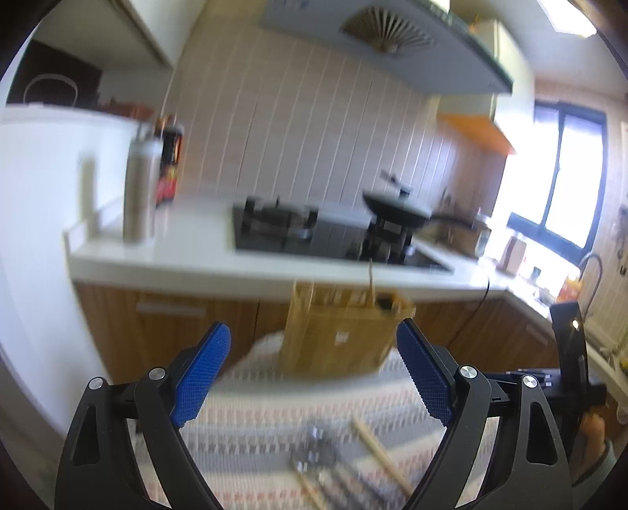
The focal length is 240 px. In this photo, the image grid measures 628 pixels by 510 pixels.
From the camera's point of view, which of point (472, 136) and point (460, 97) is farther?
point (472, 136)

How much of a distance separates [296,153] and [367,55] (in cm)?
56.9

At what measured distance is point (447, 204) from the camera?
4.128 feet

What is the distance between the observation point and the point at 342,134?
0.92 meters

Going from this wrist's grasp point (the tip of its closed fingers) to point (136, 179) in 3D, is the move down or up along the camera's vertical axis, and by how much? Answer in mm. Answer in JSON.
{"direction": "up", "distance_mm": 177}

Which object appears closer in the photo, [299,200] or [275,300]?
[275,300]

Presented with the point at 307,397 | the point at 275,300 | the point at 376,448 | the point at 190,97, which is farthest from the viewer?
the point at 190,97

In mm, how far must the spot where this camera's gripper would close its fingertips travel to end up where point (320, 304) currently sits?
249

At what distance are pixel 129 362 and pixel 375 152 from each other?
1181 millimetres

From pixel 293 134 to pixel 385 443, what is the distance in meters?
0.98

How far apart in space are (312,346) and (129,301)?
0.35m

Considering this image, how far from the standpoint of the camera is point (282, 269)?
1.473 ft

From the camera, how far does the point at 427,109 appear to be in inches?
38.11

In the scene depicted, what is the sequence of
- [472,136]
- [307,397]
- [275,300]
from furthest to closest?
1. [472,136]
2. [275,300]
3. [307,397]

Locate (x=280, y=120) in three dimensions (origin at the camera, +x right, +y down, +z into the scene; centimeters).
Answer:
(-13.0, -53.9, 81.6)

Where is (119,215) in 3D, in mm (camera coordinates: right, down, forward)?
(-505, -116, 468)

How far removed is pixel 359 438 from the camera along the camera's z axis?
0.27 metres

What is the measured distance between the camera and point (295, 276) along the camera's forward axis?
1.442ft

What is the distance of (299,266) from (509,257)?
1276 mm

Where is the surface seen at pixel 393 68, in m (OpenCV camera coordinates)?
(0.358, -0.869, 0.793)

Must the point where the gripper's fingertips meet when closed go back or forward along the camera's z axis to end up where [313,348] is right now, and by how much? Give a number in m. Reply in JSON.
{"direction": "forward", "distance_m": 0.198}

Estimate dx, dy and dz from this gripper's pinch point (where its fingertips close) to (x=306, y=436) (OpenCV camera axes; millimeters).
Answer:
(-9, 202, 130)

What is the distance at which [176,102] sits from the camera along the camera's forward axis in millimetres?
644

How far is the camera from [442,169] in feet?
3.81

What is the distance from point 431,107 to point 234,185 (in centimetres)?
106.1

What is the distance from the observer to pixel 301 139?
0.88 m

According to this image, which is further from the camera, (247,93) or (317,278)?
(247,93)
